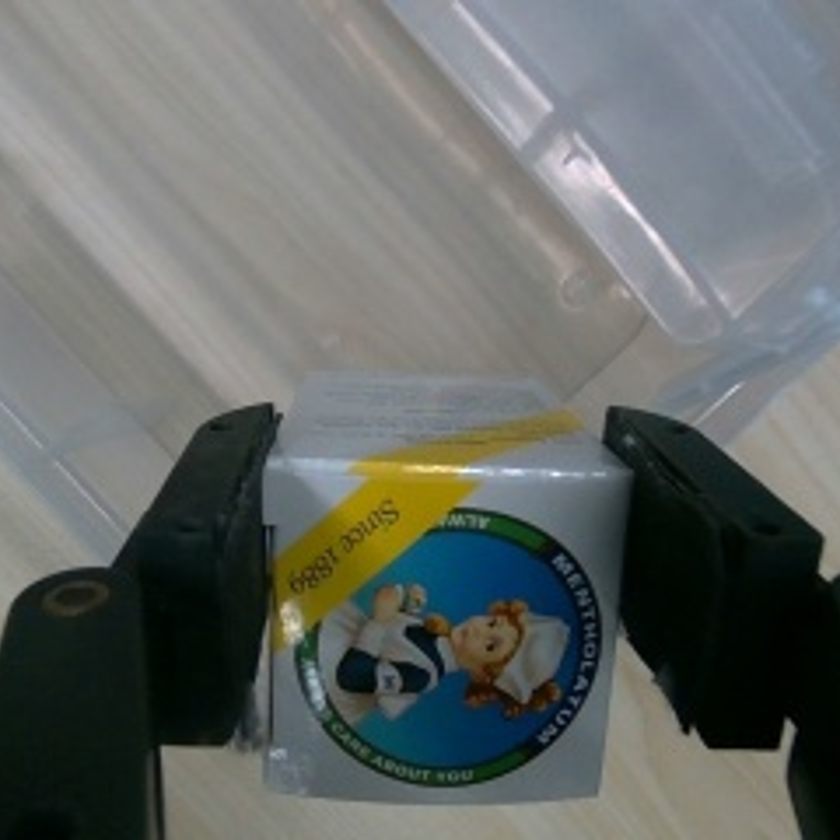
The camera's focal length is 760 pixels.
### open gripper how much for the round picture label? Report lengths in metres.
about 0.034 meters

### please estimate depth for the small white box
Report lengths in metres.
about 0.082 meters

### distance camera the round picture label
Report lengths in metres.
about 0.085 meters

